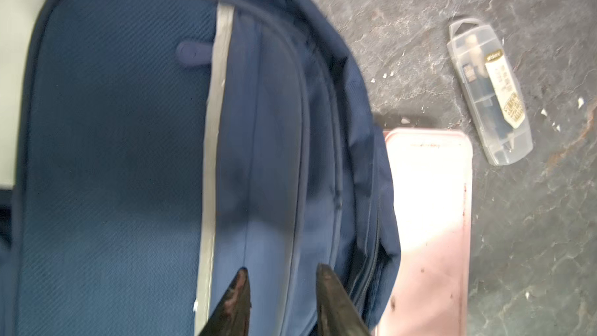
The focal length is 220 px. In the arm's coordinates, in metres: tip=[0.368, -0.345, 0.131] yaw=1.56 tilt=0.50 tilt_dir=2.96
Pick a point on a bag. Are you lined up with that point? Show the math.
Bag: at (202, 156)
Spot straight below the gripper: (275, 244)
Offset right in the picture ≈ -0.045 m
Offset up in the picture ≈ 0.053 m
Picture right, in the arm's axes = (cos(yaw), sin(yaw)) = (cos(1.56), sin(1.56)) = (0.011, 1.000)
Picture up, in the arm's axes = (-sin(yaw), cos(yaw)) = (-1.000, 0.011)
Move = offset right × picture right + offset up × picture up = -0.045 × (0.011, 1.000) + 0.053 × (-1.000, 0.011) = (-0.053, -0.044) m
Target = tip + move = (0.368, -0.345) + (-0.053, -0.044) = (0.315, -0.389) m
Distance to move = √((-0.053)² + (-0.044)²) = 0.069 m
Lined up (within 0.02 m)? 0.069 ≥ 0.02, so no
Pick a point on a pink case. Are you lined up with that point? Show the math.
Pink case: at (419, 332)
Spot straight below the gripper: (275, 244)
Offset right in the picture ≈ 0.129 m
Offset up in the picture ≈ -0.091 m
Picture right, in the arm's axes = (cos(yaw), sin(yaw)) = (cos(1.56), sin(1.56)) = (0.011, 1.000)
Picture up, in the arm's axes = (-sin(yaw), cos(yaw)) = (-1.000, 0.011)
Move = offset right × picture right + offset up × picture up = 0.129 × (0.011, 1.000) + (-0.091) × (-1.000, 0.011) = (0.092, 0.128) m
Target = tip + move = (0.368, -0.345) + (0.092, 0.128) = (0.460, -0.217) m
Distance to move = √(0.092² + 0.128²) = 0.158 m
Lined up (within 0.02 m)? 0.158 ≥ 0.02, so no
